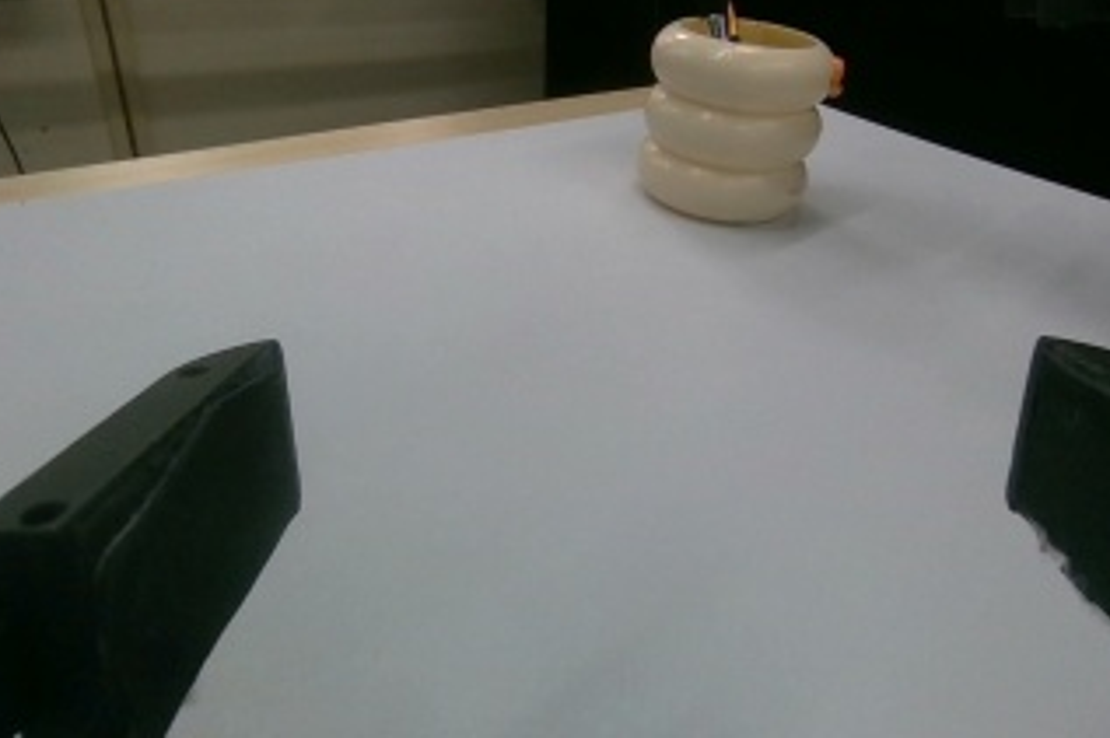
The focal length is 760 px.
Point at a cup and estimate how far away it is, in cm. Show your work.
Location: (740, 89)
Opposite edges: (646, 106), (818, 134)
Span in the image = √((818 − 646)² + (134 − 106)²) = 174 px
Real span ≈ 9.8 cm
Depth = focal length × real span ÷ span in the image = 760 × 9.8 ÷ 174 = 42.8 cm
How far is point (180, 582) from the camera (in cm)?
6.5
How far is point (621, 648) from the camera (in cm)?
19.8
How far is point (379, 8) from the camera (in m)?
1.60
